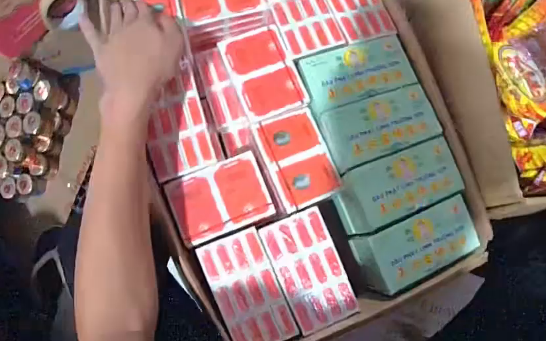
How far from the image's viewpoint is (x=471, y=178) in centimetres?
45.9

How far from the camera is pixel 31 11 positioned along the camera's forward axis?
645mm

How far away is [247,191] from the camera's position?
1.504 ft

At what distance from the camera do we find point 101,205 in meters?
0.322

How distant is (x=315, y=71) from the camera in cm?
48.3

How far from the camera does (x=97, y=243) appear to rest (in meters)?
0.315

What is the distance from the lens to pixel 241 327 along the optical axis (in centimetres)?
42.5

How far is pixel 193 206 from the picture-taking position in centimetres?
45.5

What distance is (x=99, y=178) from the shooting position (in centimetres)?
32.8

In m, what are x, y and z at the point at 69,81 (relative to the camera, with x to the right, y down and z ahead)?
(-0.478, -0.202, 0.849)

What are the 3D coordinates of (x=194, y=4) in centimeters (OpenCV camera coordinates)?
(-10.8, -21.6, 49.9)

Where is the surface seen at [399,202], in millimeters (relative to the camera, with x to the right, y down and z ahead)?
(145, 37, 451)
